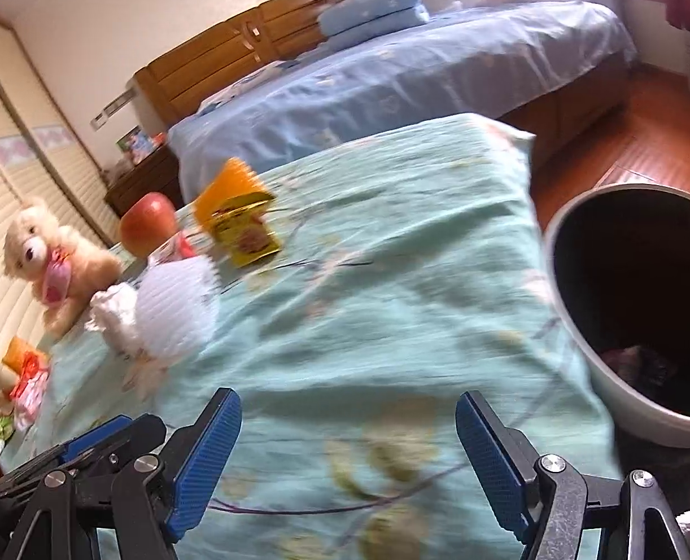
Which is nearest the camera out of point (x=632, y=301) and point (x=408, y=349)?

point (x=408, y=349)

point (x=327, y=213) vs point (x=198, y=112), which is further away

point (x=198, y=112)

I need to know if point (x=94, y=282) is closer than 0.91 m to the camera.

yes

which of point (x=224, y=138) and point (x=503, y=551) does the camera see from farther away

point (x=224, y=138)

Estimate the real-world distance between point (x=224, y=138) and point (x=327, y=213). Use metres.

0.393 m

